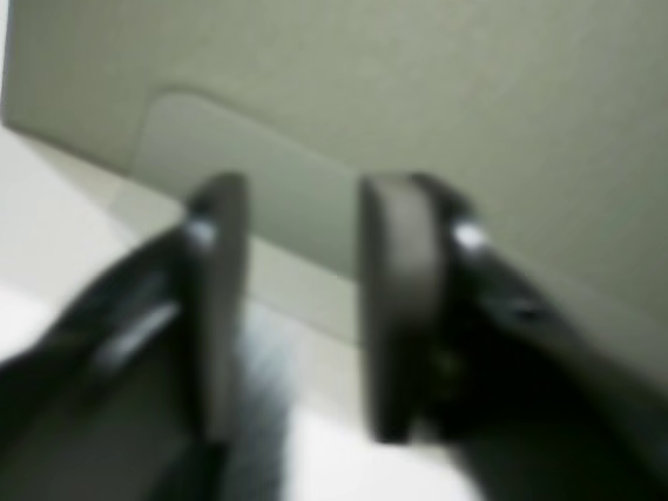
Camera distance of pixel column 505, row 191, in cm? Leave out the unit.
42.4
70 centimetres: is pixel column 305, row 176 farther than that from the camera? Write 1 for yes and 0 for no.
0
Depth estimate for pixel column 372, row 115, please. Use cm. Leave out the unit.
40.1
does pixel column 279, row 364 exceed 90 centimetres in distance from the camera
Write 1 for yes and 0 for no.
0
